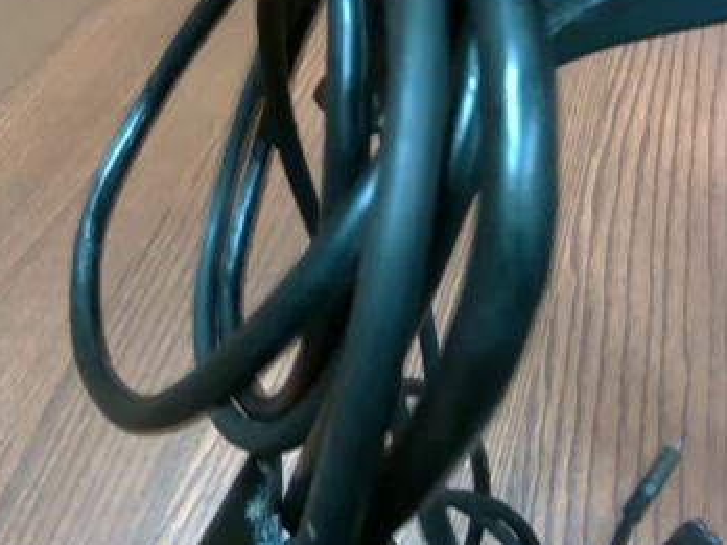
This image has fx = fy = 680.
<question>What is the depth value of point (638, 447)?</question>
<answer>34.5 centimeters</answer>
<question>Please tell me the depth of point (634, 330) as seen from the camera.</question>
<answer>38.4 centimeters</answer>
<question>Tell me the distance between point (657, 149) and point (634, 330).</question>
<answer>14.4 centimeters</answer>
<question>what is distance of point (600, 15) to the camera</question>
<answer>7.3 centimeters</answer>
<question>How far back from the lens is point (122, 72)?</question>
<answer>61.9 centimeters</answer>
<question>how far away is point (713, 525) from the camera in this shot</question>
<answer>32.1 centimeters</answer>
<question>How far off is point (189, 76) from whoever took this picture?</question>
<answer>59.6 centimeters</answer>
